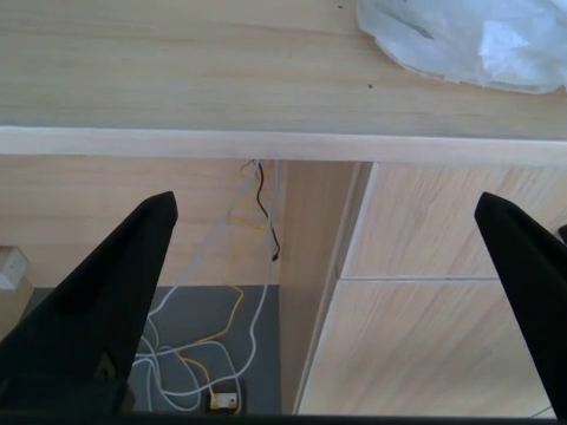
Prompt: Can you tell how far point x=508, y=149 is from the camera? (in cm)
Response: Around 22.5 centimetres.

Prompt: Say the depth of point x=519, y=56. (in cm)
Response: Around 19.5 centimetres.

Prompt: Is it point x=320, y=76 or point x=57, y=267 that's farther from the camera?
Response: Point x=57, y=267.

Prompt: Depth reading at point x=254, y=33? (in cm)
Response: Around 28.0 centimetres.

